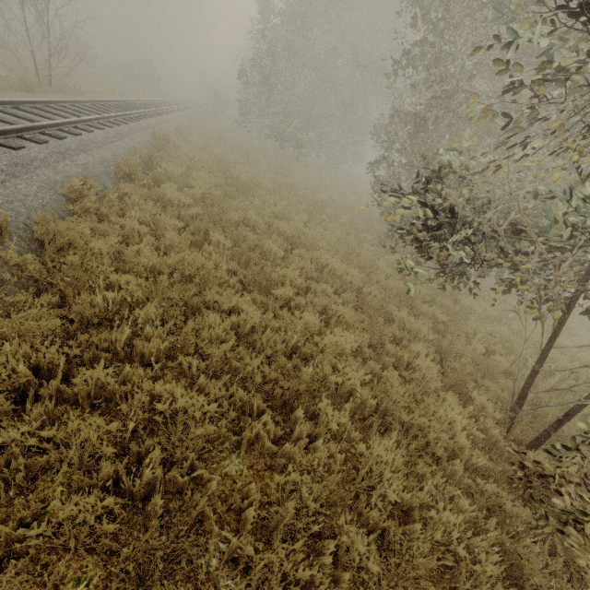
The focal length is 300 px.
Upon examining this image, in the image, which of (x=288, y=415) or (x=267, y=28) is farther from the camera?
(x=267, y=28)

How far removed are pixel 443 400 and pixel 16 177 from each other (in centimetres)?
877

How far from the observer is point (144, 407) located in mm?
2922

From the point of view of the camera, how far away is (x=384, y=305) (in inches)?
278

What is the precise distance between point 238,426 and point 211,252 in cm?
389

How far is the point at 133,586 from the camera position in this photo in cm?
198

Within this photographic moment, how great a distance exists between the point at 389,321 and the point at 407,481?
422 centimetres

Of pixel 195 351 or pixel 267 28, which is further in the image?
pixel 267 28

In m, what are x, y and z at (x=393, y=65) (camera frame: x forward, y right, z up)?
(9.64, 3.21, 7.49)

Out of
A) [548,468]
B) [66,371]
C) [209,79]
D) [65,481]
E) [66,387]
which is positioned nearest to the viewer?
[65,481]

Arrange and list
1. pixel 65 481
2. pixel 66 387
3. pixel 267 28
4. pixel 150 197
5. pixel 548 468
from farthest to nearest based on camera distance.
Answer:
pixel 267 28 → pixel 150 197 → pixel 548 468 → pixel 66 387 → pixel 65 481

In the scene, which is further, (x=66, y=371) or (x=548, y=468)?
(x=548, y=468)

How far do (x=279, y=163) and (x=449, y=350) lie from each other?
1867 cm

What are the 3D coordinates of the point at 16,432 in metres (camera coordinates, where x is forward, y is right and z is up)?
(2.49, -2.35, -1.16)

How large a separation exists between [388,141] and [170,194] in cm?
804

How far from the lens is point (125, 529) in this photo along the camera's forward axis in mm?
2373

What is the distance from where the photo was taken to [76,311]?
3611 millimetres

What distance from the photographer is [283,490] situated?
3033 mm

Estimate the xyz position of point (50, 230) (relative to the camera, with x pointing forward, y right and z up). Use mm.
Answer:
(4332, -3594, 941)

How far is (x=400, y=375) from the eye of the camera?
541 centimetres

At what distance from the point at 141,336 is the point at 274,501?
8.18ft

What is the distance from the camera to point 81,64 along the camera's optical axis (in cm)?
3397
